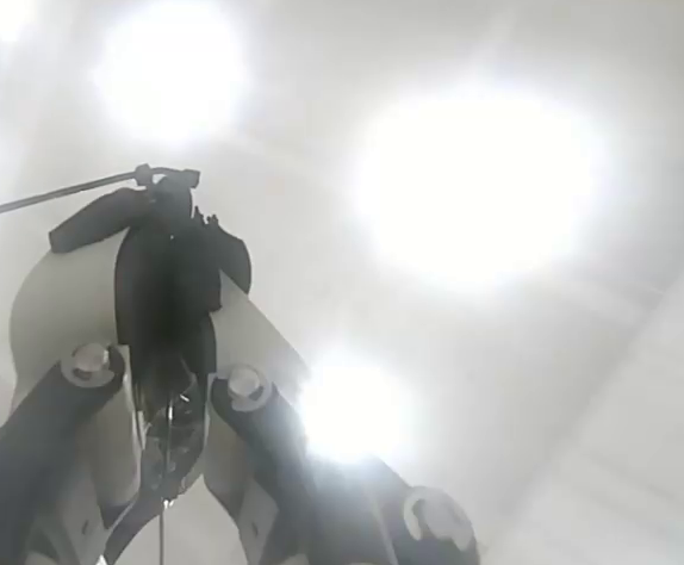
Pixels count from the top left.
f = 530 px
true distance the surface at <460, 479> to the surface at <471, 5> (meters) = 1.94
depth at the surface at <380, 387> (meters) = 2.61
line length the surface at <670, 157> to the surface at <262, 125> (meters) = 1.55
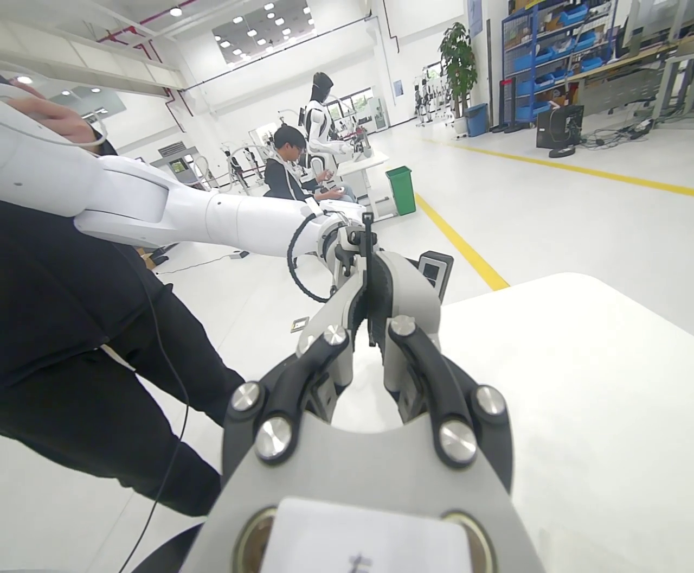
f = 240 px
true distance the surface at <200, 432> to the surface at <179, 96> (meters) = 6.86
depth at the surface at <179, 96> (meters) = 5.21
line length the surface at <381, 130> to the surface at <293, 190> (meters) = 5.05
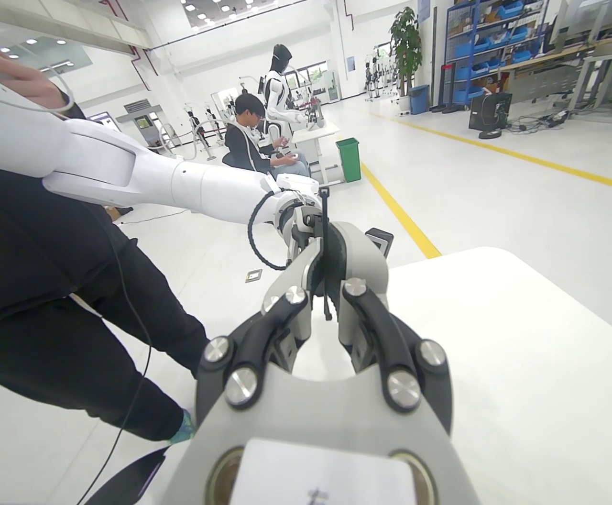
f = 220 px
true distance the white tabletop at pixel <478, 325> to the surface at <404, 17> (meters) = 5.66
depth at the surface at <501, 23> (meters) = 3.42
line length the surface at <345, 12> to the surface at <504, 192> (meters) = 6.07
